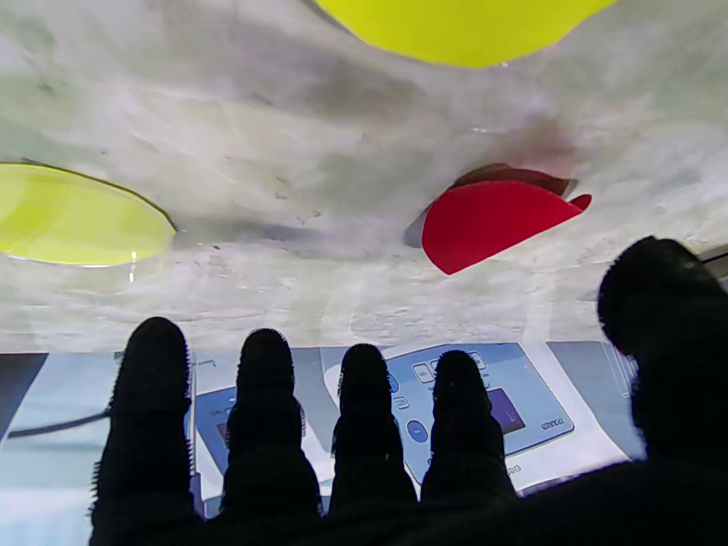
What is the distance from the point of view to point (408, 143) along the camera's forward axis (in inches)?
5.92

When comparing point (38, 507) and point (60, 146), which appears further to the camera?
point (38, 507)

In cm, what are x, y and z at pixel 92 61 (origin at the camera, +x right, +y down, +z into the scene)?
(-6.9, -5.3, 10.3)

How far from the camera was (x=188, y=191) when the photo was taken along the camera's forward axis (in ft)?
0.526

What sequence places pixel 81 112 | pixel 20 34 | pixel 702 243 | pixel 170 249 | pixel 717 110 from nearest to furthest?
pixel 20 34 → pixel 81 112 → pixel 717 110 → pixel 170 249 → pixel 702 243

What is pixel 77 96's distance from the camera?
4.43 inches

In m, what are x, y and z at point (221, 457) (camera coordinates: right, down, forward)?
(-0.150, 0.194, 0.431)

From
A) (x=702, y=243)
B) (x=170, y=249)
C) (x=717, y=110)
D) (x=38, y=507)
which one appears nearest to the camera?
(x=717, y=110)

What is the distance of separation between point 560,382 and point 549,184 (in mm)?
620

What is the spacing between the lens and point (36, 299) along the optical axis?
0.799ft

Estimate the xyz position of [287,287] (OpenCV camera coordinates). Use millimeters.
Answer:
(-52, 10, 279)

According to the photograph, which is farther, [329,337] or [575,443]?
[575,443]

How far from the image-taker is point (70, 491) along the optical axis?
1.274 feet

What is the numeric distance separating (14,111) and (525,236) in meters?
0.189

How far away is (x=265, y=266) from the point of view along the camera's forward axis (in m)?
0.240

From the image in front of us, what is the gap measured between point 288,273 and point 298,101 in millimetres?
142

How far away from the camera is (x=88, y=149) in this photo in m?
0.132

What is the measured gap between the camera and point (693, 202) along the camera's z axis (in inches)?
9.07

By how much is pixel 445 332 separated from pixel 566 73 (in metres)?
0.387

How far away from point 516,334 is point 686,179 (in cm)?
40.5

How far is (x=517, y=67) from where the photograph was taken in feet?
0.404

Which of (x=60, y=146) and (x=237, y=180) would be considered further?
(x=237, y=180)

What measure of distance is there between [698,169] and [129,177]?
24.8cm
